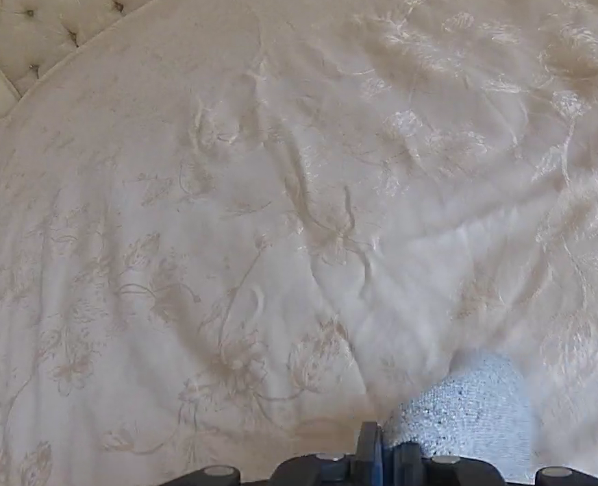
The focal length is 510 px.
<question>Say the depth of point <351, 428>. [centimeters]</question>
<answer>35.4</answer>
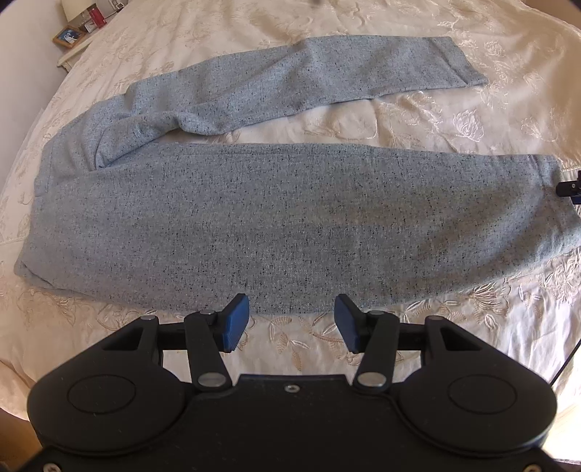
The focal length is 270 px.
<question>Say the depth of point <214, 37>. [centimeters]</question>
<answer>44.9</answer>
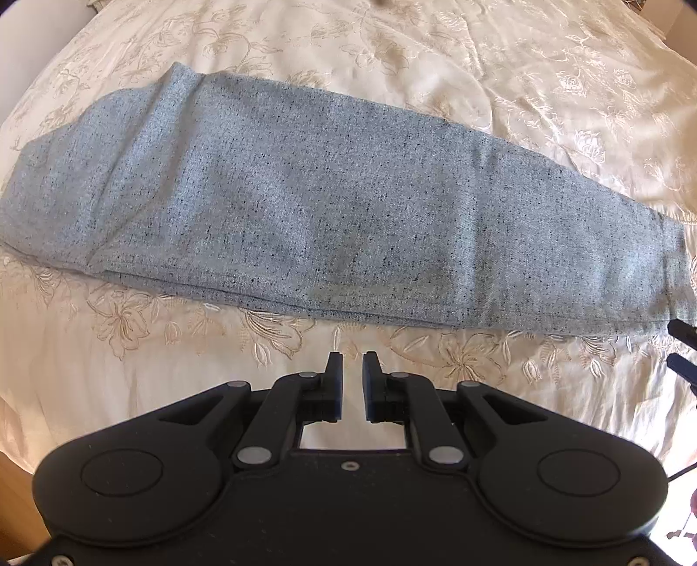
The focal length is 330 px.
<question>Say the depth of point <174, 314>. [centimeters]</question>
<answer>22.3</answer>
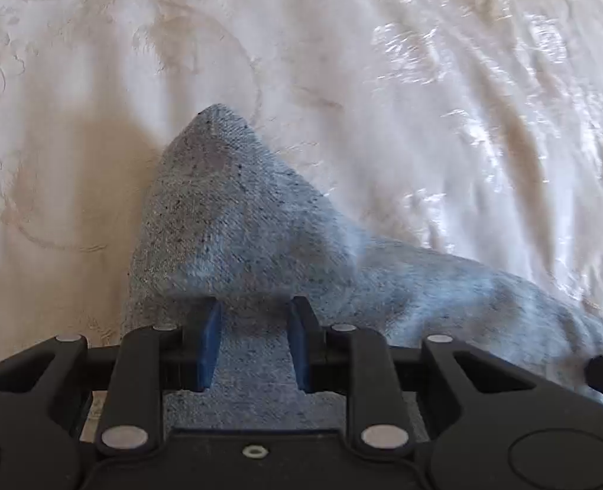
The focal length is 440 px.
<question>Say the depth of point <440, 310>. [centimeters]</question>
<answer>17.7</answer>
